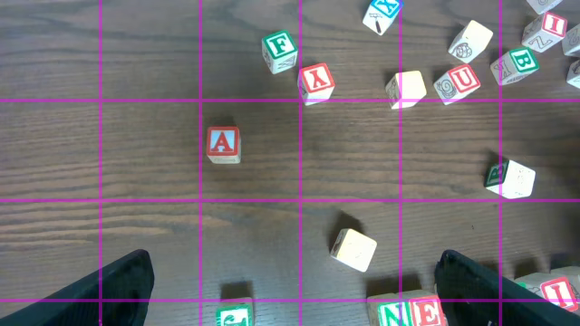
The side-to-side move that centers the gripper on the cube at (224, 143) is 6.5 centimetres to the left.
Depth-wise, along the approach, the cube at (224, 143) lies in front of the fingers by 19.4 centimetres.
